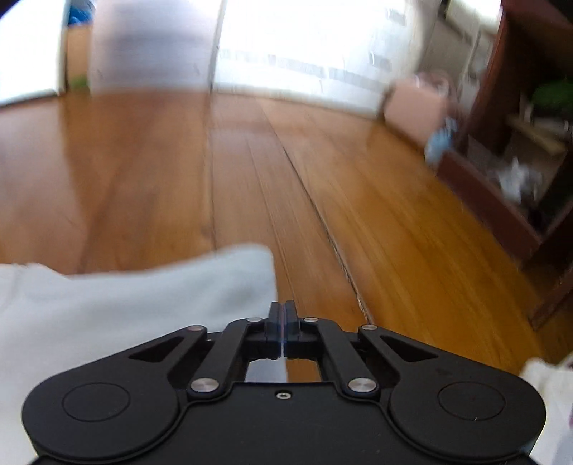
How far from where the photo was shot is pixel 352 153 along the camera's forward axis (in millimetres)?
532

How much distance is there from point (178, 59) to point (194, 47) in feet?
0.20

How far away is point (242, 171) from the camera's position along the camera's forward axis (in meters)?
0.38

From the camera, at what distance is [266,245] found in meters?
0.28

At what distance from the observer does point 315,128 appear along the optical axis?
600 mm

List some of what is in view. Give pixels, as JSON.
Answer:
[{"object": "dark shelf", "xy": [519, 142]}]

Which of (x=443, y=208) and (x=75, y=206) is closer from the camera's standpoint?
(x=75, y=206)

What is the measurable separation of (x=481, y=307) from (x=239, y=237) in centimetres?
33.2

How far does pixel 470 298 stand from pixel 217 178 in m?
0.39

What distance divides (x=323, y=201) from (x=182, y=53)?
27.02 inches

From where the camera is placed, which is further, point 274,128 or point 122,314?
point 274,128

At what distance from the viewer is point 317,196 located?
37.2cm

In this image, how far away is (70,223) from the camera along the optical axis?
0.765 feet

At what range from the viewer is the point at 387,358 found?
0.07 meters

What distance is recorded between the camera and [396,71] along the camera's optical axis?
77.8 cm

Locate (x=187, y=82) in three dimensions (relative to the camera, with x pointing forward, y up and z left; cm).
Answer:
(68.2, 52.7, 30.2)

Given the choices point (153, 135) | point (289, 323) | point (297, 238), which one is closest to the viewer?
point (289, 323)

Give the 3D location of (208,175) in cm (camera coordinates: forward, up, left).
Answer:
(35.3, 10.4, 10.3)
